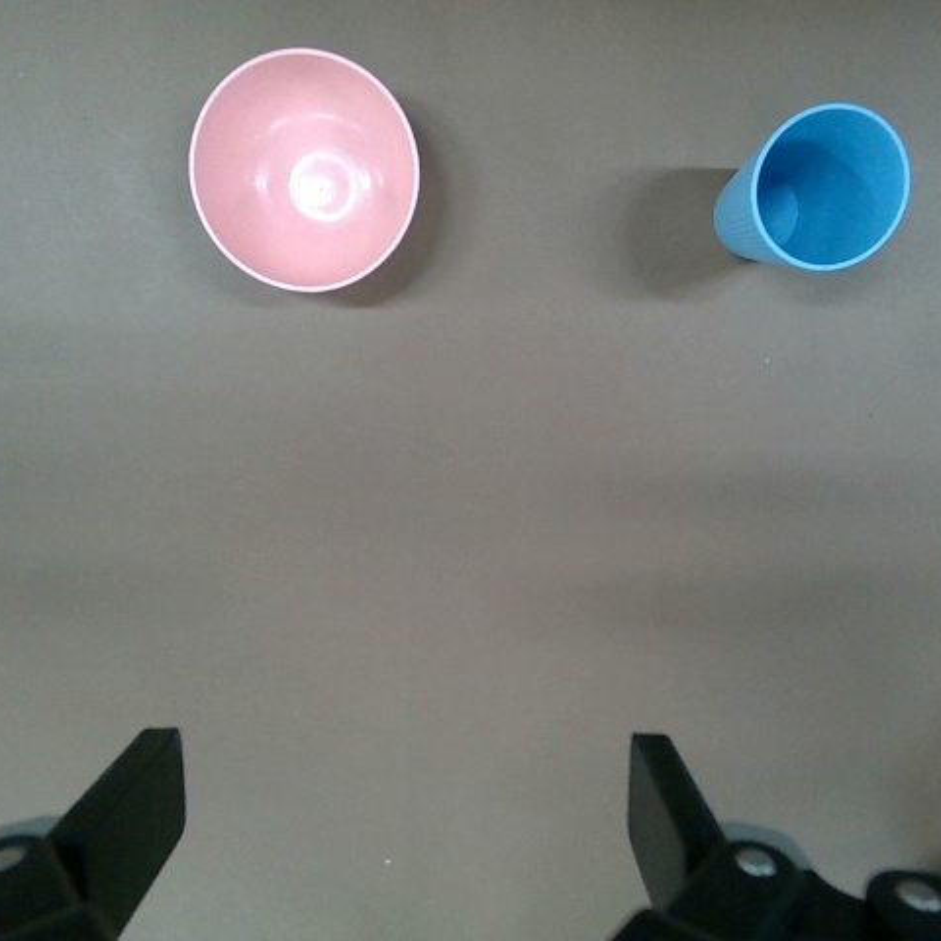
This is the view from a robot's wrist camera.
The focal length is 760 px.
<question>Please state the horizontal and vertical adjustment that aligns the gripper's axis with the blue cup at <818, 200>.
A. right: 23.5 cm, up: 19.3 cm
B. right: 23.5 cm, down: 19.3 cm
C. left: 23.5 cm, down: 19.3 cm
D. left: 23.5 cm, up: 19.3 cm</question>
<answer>A.</answer>
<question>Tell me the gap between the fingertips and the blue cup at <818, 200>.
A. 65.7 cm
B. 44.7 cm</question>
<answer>B.</answer>
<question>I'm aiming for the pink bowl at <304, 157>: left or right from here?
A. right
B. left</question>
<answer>B.</answer>
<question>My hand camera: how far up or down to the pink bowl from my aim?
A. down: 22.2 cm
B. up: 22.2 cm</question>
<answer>B.</answer>
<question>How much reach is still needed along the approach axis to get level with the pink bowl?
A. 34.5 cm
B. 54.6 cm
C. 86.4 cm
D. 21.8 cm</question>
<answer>A.</answer>
